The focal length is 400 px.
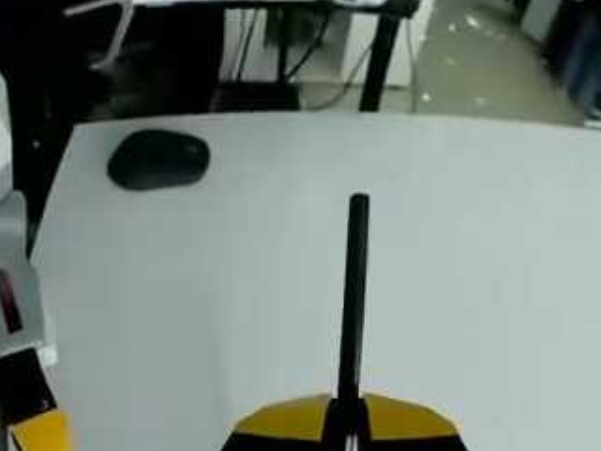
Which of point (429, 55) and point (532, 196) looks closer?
point (532, 196)

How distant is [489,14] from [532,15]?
51.6cm

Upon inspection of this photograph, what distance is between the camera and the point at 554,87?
8.208ft

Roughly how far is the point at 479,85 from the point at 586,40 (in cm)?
117.6

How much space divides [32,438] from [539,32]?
403.6 centimetres

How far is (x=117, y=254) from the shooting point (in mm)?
297

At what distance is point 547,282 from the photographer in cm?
32.5

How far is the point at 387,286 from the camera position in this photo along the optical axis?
0.309m

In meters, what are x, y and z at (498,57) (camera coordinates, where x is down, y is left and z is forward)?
(-1.322, -1.550, 2.651)

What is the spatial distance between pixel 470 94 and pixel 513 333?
2.209m

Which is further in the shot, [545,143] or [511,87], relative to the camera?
[511,87]

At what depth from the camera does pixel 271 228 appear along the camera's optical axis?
33.4cm

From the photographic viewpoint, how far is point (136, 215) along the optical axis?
0.325 meters

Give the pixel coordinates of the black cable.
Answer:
[354,284]

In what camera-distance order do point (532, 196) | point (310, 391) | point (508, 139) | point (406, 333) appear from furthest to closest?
point (508, 139)
point (532, 196)
point (406, 333)
point (310, 391)

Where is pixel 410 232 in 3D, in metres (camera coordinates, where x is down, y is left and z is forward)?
(0.006, -0.099, 0.349)

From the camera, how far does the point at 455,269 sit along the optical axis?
1.068 ft

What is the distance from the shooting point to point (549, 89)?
244.7 cm
